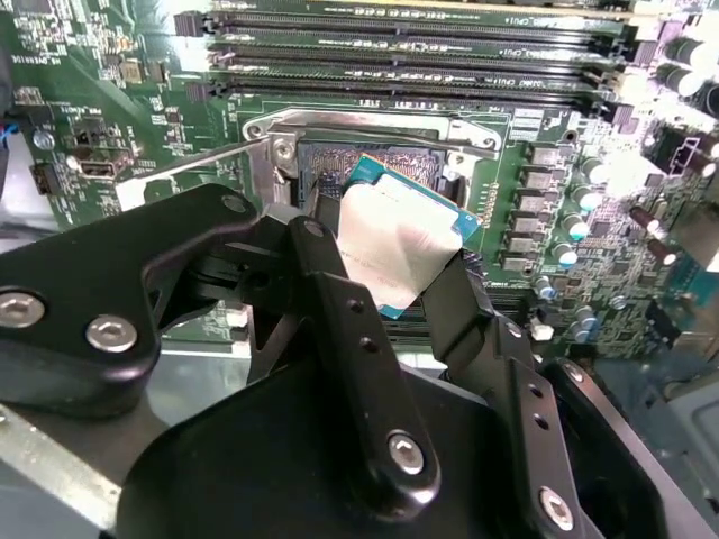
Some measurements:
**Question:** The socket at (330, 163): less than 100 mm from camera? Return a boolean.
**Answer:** False

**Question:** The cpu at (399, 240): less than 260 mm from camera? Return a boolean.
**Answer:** True

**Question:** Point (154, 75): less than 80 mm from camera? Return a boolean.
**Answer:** False

